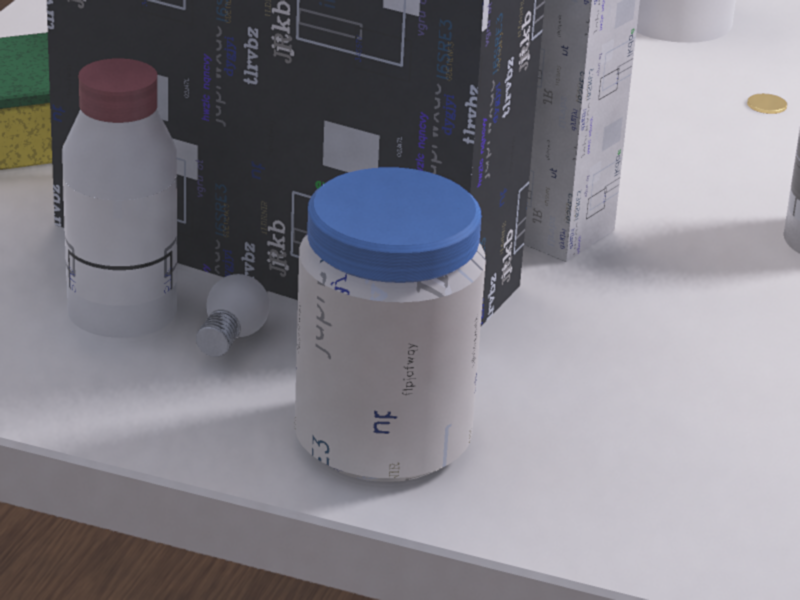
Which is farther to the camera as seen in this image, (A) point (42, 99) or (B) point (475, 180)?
(A) point (42, 99)

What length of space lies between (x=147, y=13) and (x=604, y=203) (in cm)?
21.7

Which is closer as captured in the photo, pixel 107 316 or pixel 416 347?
pixel 416 347

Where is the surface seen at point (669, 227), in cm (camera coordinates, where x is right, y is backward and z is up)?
(12.0, -100.1, 3.2)

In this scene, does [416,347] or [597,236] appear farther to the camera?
[597,236]

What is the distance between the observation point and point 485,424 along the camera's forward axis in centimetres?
86.0

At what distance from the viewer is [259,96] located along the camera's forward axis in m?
0.893

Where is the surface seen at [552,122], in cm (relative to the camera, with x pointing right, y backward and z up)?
(6.4, -94.3, 7.4)

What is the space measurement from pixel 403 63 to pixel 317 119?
0.161 feet

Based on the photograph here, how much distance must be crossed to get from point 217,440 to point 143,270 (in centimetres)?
8.5

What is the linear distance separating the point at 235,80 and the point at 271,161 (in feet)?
0.117

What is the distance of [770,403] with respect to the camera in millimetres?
882

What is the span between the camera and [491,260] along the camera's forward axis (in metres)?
0.909

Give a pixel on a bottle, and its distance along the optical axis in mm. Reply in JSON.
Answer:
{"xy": [120, 204], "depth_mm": 869}

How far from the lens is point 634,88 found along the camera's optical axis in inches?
44.20

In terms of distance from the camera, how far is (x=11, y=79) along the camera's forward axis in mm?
1014

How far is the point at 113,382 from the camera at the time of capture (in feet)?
2.862

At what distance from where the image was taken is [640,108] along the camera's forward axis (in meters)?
1.103

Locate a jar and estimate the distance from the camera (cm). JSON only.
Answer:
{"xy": [388, 323], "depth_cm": 78.2}
